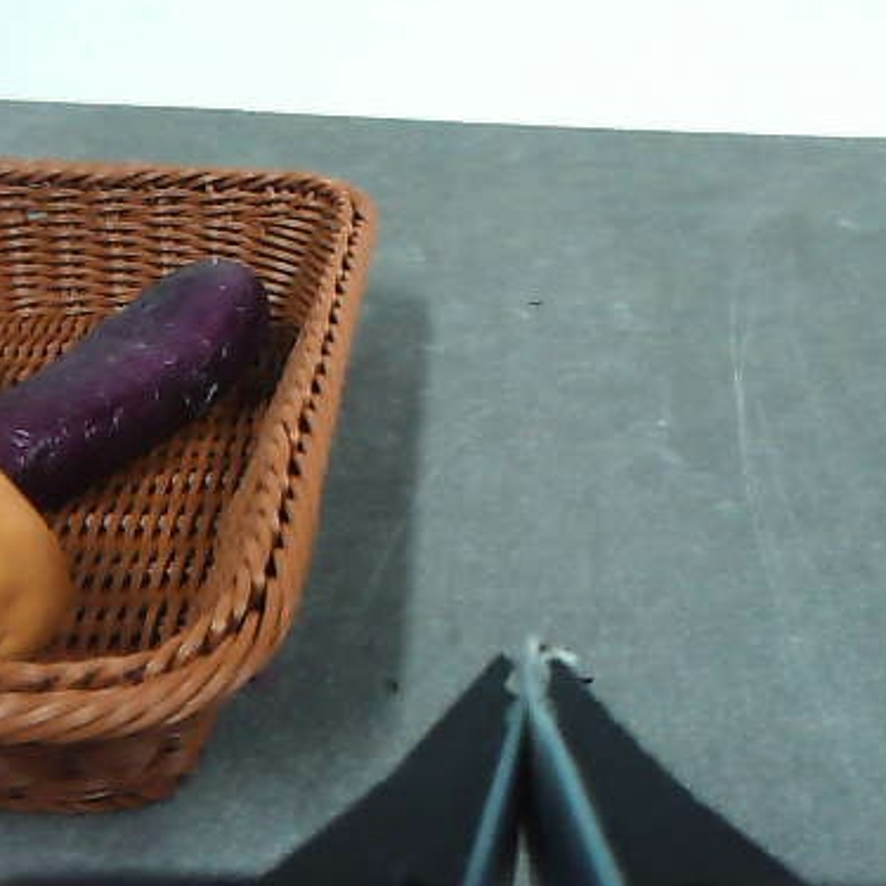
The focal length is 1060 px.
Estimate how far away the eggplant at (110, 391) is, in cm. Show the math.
True size ≈ 4.1 cm
Edges: (77, 343), (148, 448)
Size in the image = sqrt((148 - 77)^2 + (448 - 343)^2) = 127 px
Distance = focal length * true size / size in the image = 1060 * 4.1 / 127 = 34.2 cm
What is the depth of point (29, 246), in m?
0.411
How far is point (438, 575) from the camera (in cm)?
33.0
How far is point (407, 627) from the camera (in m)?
0.310
